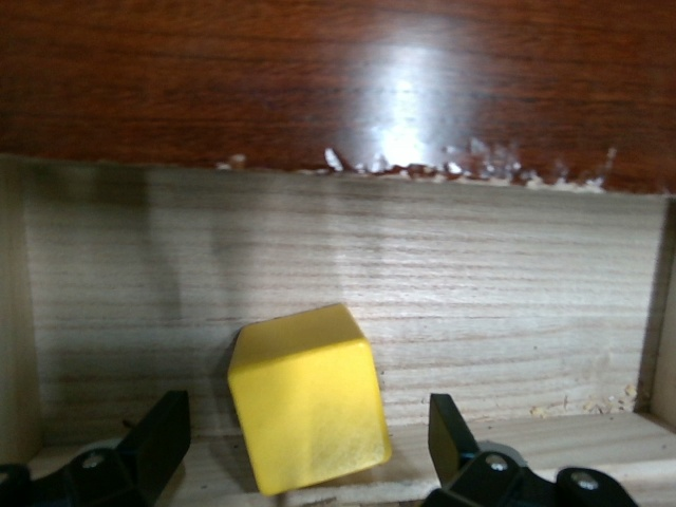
**Estimate the straight-line distance from the gripper tips to the yellow block seen at (306, 408). (in cm)**
Close to 2.3 cm.

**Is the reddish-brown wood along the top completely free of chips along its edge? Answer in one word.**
No

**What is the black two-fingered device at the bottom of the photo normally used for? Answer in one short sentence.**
It is used for gripping and picking up objects.

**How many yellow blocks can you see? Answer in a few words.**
Just one.

